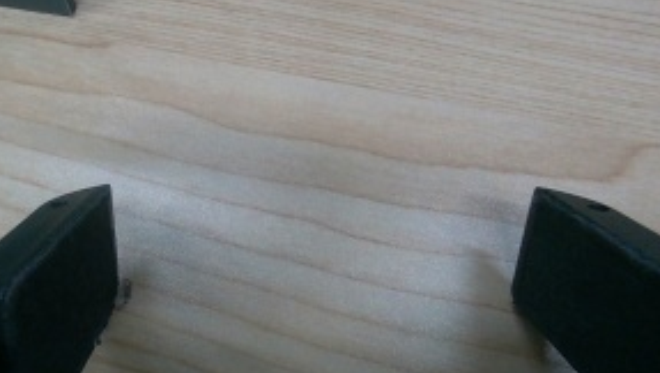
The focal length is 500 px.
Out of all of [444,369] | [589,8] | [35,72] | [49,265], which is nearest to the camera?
[49,265]

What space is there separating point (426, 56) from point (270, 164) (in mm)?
52

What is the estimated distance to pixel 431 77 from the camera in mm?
131

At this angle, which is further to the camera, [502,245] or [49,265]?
[502,245]

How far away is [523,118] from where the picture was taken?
0.418 ft

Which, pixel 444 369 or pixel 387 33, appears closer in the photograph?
pixel 444 369

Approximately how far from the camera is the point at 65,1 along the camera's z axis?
12.5 centimetres

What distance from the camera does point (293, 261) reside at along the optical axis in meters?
0.103

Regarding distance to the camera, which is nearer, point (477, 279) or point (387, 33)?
point (477, 279)

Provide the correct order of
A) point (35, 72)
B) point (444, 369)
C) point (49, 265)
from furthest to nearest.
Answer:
point (35, 72) → point (444, 369) → point (49, 265)

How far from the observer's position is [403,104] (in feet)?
0.412

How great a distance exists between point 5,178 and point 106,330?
0.043m

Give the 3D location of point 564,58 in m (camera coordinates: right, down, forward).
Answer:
(0.060, -0.033, 0.138)

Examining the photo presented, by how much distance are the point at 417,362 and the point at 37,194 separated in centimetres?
8.7

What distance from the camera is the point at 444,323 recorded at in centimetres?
10.1

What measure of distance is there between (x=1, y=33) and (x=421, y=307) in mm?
126

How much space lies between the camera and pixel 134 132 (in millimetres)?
114

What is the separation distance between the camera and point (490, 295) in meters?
0.105

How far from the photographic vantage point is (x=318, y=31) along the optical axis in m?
0.135

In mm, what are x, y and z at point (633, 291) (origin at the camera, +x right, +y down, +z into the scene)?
(39, 14, 71)

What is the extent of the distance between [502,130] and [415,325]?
0.175 feet

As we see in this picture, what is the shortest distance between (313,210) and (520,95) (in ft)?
0.201

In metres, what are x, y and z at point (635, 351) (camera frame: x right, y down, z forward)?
(0.040, 0.022, 0.070)
